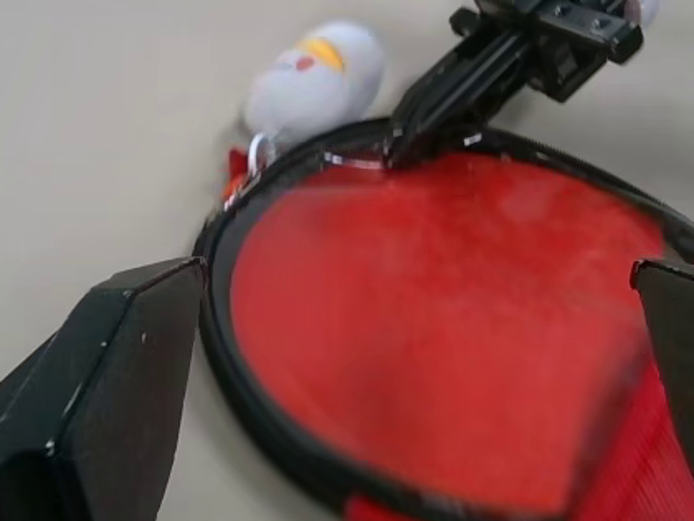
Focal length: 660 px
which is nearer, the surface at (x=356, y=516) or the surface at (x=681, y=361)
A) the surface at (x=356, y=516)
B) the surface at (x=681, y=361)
B
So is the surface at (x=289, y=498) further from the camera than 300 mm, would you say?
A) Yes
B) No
B
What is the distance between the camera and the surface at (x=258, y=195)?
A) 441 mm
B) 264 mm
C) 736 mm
B
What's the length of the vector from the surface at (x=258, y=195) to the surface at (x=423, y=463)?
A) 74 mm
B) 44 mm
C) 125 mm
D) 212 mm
C
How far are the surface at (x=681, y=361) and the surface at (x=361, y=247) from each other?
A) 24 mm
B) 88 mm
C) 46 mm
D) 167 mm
D
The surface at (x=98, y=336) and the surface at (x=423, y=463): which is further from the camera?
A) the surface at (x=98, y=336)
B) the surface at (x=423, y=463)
B
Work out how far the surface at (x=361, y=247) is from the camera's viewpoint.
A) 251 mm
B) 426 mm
A
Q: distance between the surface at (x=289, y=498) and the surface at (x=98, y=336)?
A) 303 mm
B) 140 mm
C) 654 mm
B
